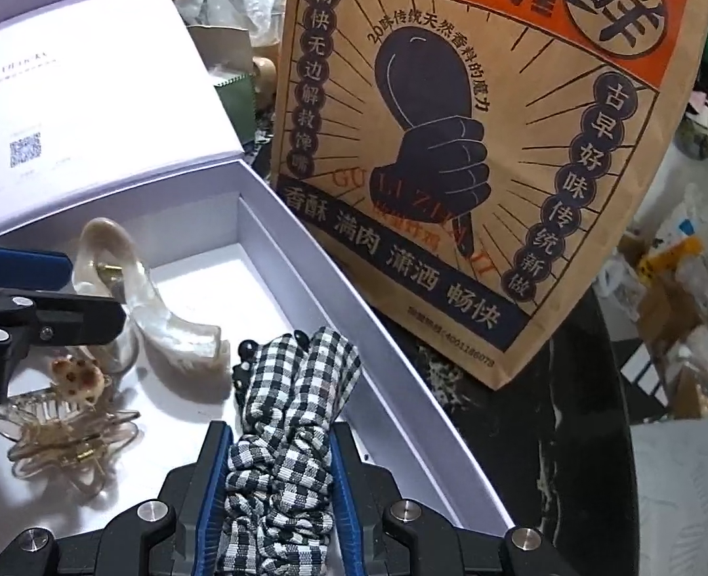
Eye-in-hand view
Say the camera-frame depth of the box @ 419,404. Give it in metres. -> Maybe 0.120 metres.
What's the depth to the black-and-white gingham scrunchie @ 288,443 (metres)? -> Somewhere near 0.103 metres.
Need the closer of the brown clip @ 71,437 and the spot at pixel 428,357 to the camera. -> The brown clip @ 71,437 is nearer the lens.
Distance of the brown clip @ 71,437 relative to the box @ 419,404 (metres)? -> ~0.125 metres
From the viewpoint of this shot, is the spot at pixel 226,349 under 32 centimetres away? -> Yep.
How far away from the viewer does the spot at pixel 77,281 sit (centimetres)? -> Maybe 14.8 centimetres.
